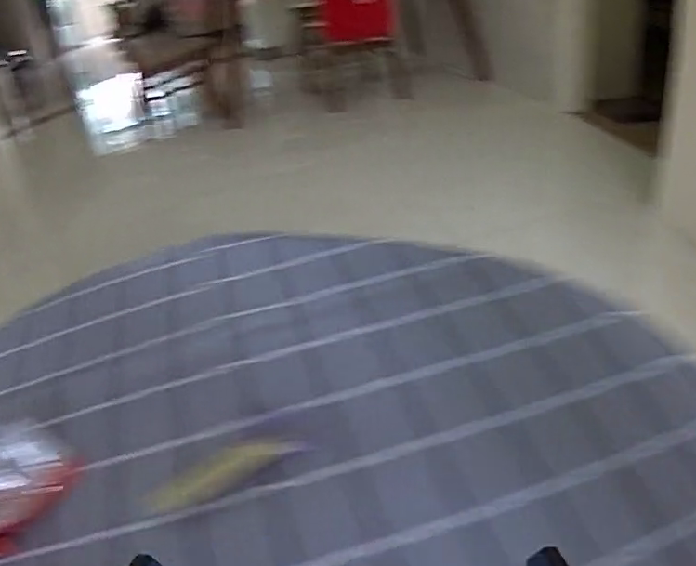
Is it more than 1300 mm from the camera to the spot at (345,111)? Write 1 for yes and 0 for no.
1
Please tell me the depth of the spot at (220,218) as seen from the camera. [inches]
approximately 79.4 in
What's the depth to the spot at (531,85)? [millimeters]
approximately 2939 mm
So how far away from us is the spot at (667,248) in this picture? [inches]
approximately 65.0 in
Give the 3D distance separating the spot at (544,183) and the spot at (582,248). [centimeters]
approximately 47.0 cm
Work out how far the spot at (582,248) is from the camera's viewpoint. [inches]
approximately 65.3 in
